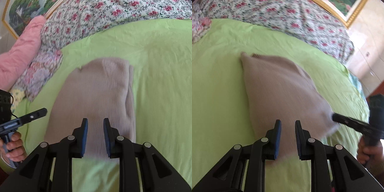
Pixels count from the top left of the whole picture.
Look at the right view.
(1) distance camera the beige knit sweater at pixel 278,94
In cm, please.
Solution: approximately 18.3 cm
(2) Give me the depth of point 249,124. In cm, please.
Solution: approximately 16.8 cm
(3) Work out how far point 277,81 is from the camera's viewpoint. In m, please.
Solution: approximately 0.203 m
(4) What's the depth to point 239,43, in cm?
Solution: approximately 33.1 cm
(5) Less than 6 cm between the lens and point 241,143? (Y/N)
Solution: N
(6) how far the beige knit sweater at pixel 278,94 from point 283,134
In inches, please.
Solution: approximately 3.1 in
